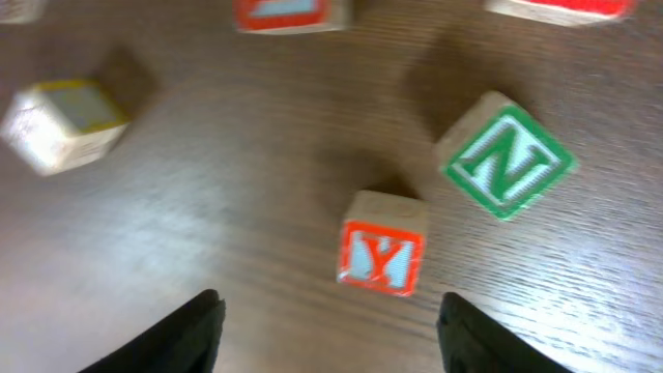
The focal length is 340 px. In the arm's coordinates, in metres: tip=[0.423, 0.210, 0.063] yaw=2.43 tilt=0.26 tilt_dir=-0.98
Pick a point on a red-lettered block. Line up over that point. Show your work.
Red-lettered block: at (383, 239)
Going straight down, the gripper lands at: (353, 242)
Offset right in the image ≈ 0.011 m
Offset up in the image ≈ 0.003 m
Image right, in the arm's axes = (cos(yaw), sin(yaw)) = (cos(2.43), sin(2.43)) = (-0.757, 0.653)
Image up, in the arm's axes = (-sin(yaw), cos(yaw)) = (-0.653, -0.757)
Move = offset right × image right + offset up × image up = 0.011 × (-0.757, 0.653) + 0.003 × (-0.653, -0.757) = (-0.010, 0.005) m
Target = tip + move = (0.423, 0.210) + (-0.010, 0.005) = (0.413, 0.215) m
Length of the move = √((-0.010)² + 0.005²) = 0.011 m
Already lined up (within 0.02 m)? 0.011 < 0.02, so yes
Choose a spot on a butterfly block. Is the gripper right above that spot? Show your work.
Butterfly block: at (272, 17)
Going straight down, the gripper lands at: (353, 242)
Offset right in the image ≈ -0.028 m
Offset up in the image ≈ 0.079 m
Image right, in the arm's axes = (cos(yaw), sin(yaw)) = (cos(2.43), sin(2.43)) = (-0.757, 0.653)
Image up, in the arm's axes = (-sin(yaw), cos(yaw)) = (-0.653, -0.757)
Move = offset right × image right + offset up × image up = -0.028 × (-0.757, 0.653) + 0.079 × (-0.653, -0.757) = (-0.030, -0.078) m
Target = tip + move = (0.423, 0.210) + (-0.030, -0.078) = (0.393, 0.132) m
Length of the move = √((-0.030)² + (-0.078)²) = 0.084 m
Lined up (within 0.02 m)? 0.084 ≥ 0.02, so no
